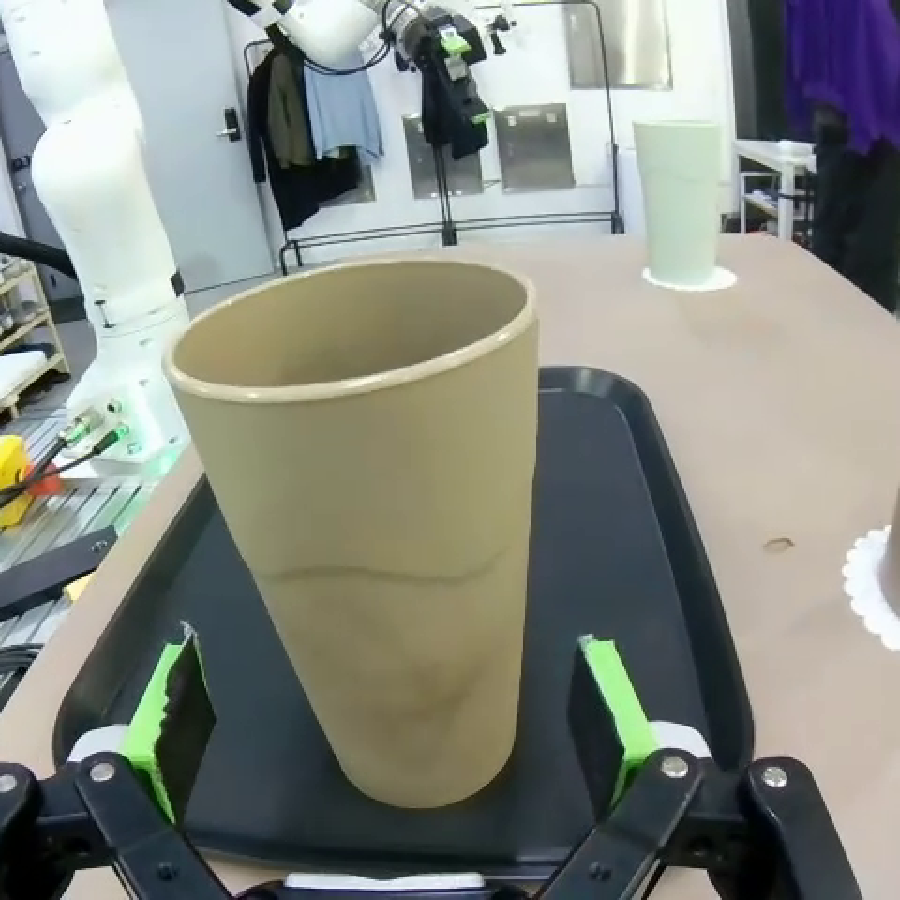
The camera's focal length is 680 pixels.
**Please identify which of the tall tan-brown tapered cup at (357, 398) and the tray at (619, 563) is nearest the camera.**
That's the tall tan-brown tapered cup.

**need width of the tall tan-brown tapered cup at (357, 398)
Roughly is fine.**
Looks like 7cm.

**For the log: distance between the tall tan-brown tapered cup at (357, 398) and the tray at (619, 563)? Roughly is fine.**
Close to 21cm.

